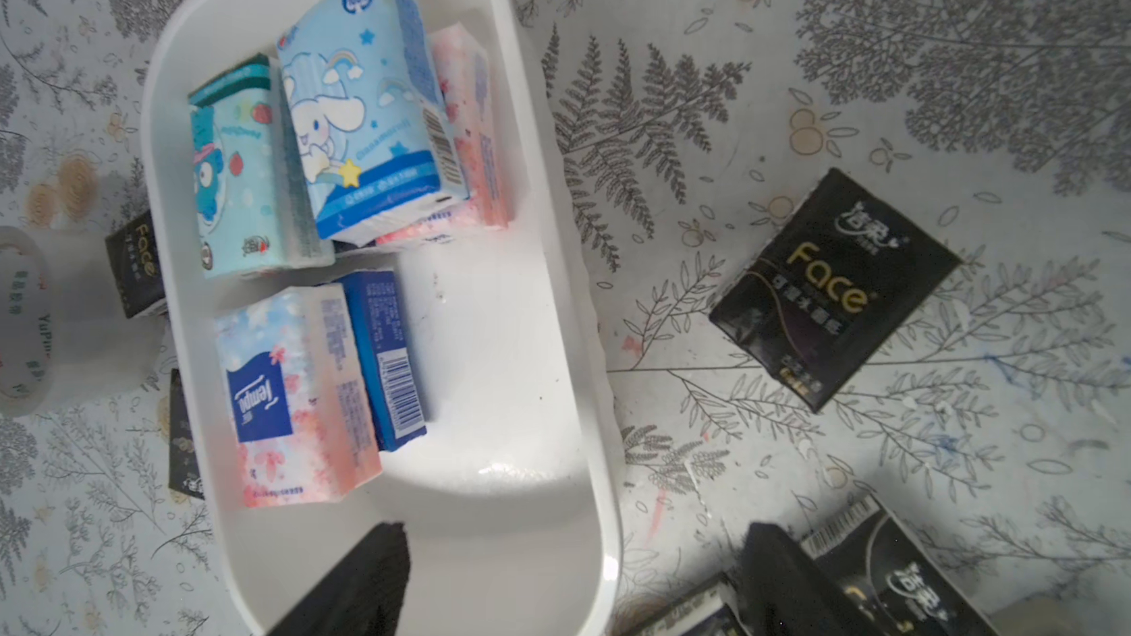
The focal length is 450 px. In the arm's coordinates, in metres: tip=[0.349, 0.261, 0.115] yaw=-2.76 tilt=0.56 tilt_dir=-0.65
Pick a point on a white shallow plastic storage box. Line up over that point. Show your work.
White shallow plastic storage box: at (497, 490)
Spot straight below the gripper: (616, 482)
Error right in the picture ≈ -0.069 m
Error up in the picture ≈ -0.035 m
Picture right, in the arm's axes = (cos(yaw), sin(yaw)) = (cos(-2.76), sin(-2.76)) = (-0.928, -0.372)
Picture up, in the arm's axes = (-sin(yaw), cos(yaw)) = (0.372, -0.928)
Move = error right × picture right + error up × picture up = -0.069 × (-0.928, -0.372) + (-0.035) × (0.372, -0.928) = (0.051, 0.058) m
Goal = tip + move = (0.349, 0.261) + (0.051, 0.058) = (0.400, 0.319) m
Distance to move = √(0.051² + 0.058²) = 0.077 m
Lined up before moving (within 0.02 m)? 0.077 ≥ 0.02, so no
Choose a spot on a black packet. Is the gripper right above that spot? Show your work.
Black packet: at (853, 266)
Spot straight below the gripper: (616, 482)
Error right in the picture ≈ 0.068 m
Error up in the picture ≈ 0.060 m
Picture right, in the arm's axes = (cos(yaw), sin(yaw)) = (cos(-2.76), sin(-2.76)) = (-0.928, -0.372)
Picture up, in the arm's axes = (-sin(yaw), cos(yaw)) = (0.372, -0.928)
Move = error right × picture right + error up × picture up = 0.068 × (-0.928, -0.372) + 0.060 × (0.372, -0.928) = (-0.041, -0.081) m
Goal = tip + move = (0.349, 0.261) + (-0.041, -0.081) = (0.308, 0.180) m
Distance to move = √((-0.041)² + (-0.081)²) = 0.091 m
Lined up (within 0.02 m)? 0.091 ≥ 0.02, so no
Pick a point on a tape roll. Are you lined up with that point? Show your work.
Tape roll: at (52, 347)
Spot straight below the gripper: (616, 482)
Error right in the picture ≈ -0.304 m
Error up in the picture ≈ 0.021 m
Picture right, in the arm's axes = (cos(yaw), sin(yaw)) = (cos(-2.76), sin(-2.76)) = (-0.928, -0.372)
Picture up, in the arm's axes = (-sin(yaw), cos(yaw)) = (0.372, -0.928)
Move = error right × picture right + error up × picture up = -0.304 × (-0.928, -0.372) + 0.021 × (0.372, -0.928) = (0.290, 0.094) m
Goal = tip + move = (0.349, 0.261) + (0.290, 0.094) = (0.639, 0.355) m
Distance to move = √(0.290² + 0.094²) = 0.305 m
Lined up (within 0.02 m)? 0.305 ≥ 0.02, so no
